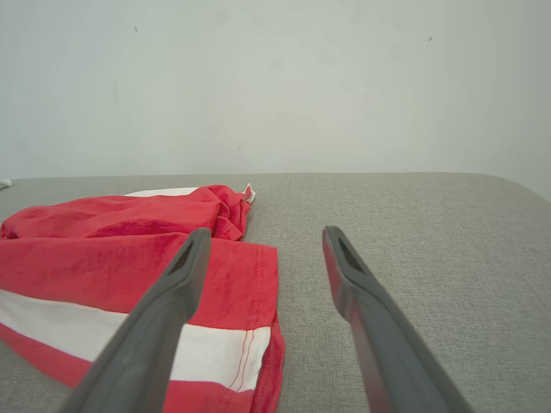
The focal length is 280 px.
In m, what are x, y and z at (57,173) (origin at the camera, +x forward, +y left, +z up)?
(0.743, 0.582, 0.088)

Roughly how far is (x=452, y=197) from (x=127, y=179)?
1.688ft

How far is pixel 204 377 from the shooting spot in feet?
0.58

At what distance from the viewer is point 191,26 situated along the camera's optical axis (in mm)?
576

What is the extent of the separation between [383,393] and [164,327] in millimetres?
55

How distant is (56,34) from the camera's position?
23.66 inches

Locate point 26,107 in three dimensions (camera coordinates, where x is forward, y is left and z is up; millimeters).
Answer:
(673, 602, 240)

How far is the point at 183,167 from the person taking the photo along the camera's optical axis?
2.319 feet

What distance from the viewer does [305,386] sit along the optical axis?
17.4cm

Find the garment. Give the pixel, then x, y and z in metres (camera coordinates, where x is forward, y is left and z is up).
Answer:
(98, 253), at (0.212, 0.137, -0.036)

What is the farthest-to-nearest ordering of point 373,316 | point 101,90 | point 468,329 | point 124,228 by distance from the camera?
point 101,90
point 124,228
point 468,329
point 373,316

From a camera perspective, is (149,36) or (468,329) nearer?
(468,329)

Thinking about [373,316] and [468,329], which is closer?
[373,316]

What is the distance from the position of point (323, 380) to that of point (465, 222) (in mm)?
257

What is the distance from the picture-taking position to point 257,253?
25.2cm

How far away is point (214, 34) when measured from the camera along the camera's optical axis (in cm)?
57.9

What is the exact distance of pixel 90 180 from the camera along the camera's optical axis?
48.9cm

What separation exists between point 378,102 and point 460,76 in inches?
6.44
